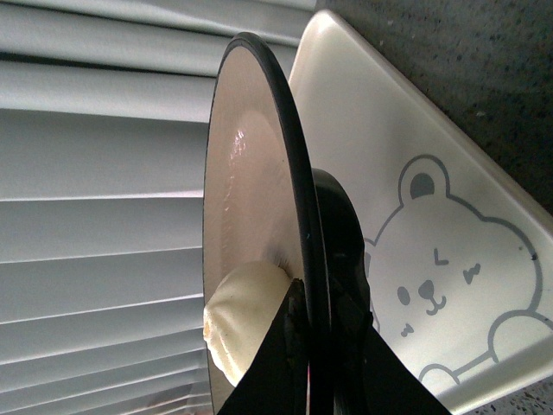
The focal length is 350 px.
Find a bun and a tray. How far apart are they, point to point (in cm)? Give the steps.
Bun: at (240, 321), depth ≈ 14.3 cm
Tray: at (449, 234), depth ≈ 15.8 cm
Offset across the image ≈ 10.1 cm
Depth offset = 15.8 − 14.3 = 1.5 cm
Straight-line distance = √(offset across the image² + depth offset²) = √(10.1² + 1.5²) = 10.2 cm
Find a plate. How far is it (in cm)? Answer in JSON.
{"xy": [251, 156], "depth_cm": 18.7}
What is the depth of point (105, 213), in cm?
45.1
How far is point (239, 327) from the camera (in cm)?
14.2
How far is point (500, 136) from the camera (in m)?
0.137
